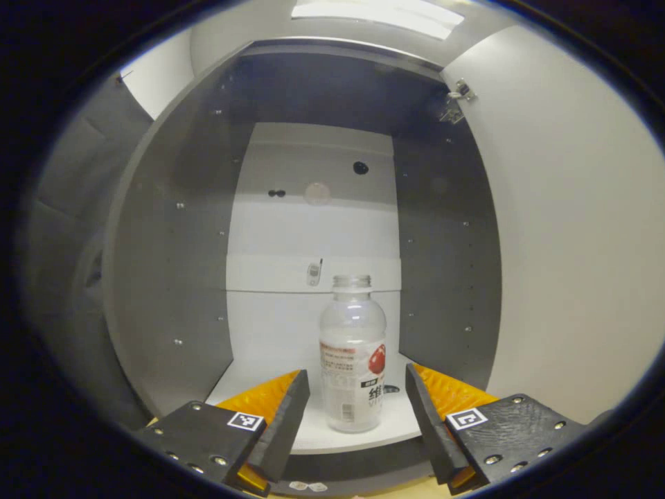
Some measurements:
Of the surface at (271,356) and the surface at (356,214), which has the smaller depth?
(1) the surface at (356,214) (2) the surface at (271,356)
2

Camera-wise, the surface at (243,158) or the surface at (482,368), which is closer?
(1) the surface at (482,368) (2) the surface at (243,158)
1

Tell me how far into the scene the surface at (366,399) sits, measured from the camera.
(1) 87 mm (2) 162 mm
2

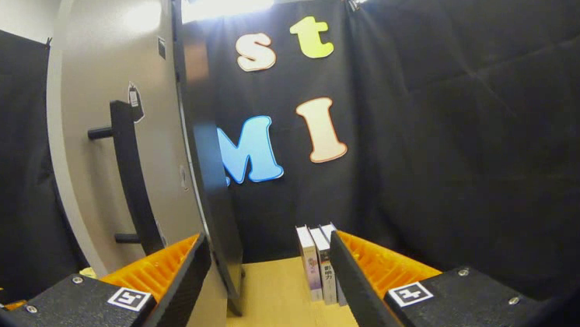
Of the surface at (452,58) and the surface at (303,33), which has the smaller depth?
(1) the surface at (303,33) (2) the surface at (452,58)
2

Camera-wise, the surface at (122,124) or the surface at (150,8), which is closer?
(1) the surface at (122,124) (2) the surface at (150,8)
1

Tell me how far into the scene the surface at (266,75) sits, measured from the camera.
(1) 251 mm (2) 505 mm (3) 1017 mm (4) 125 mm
3

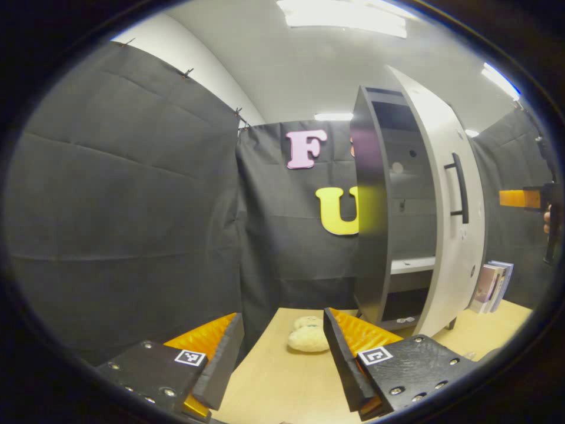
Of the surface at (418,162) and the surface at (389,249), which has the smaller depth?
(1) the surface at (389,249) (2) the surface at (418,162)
1

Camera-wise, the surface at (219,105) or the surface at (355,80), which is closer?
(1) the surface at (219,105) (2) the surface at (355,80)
1

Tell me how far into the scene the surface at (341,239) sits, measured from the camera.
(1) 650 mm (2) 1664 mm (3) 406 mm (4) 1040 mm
4

